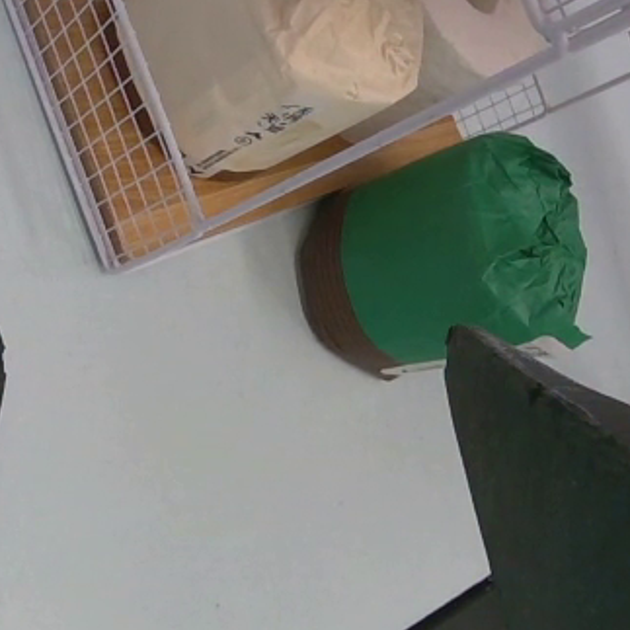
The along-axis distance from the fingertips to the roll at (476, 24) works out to 0.256 m.
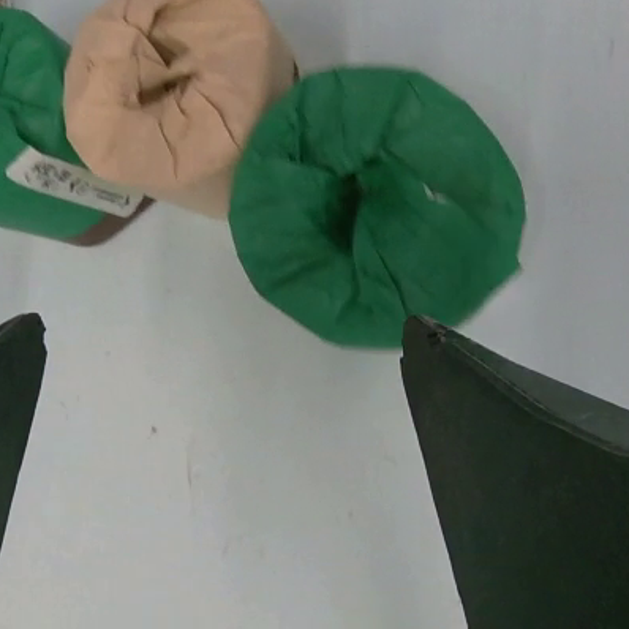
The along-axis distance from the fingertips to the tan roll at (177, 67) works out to 0.159 m.
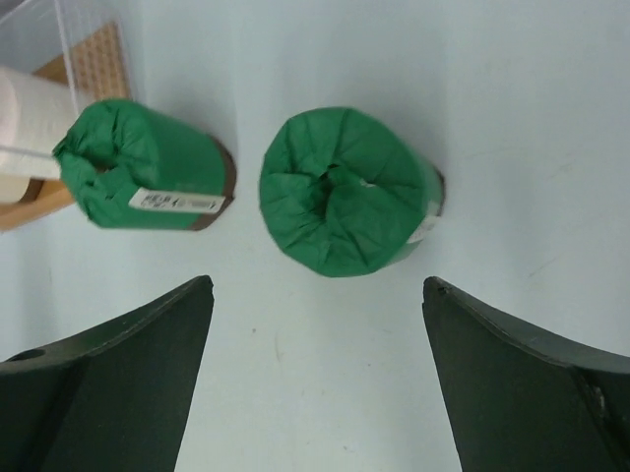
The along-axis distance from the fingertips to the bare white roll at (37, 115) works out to 0.261 m.
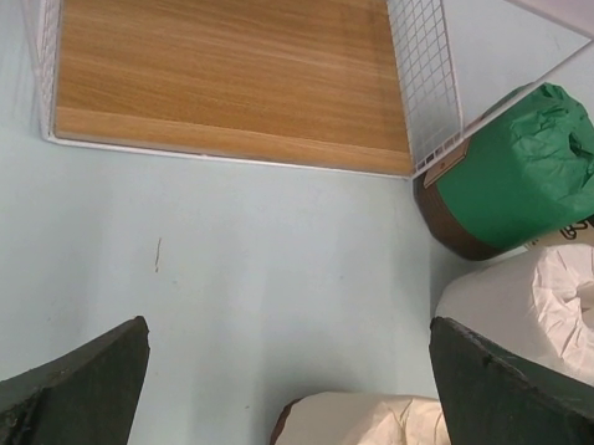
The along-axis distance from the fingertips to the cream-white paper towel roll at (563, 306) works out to 0.102 m.
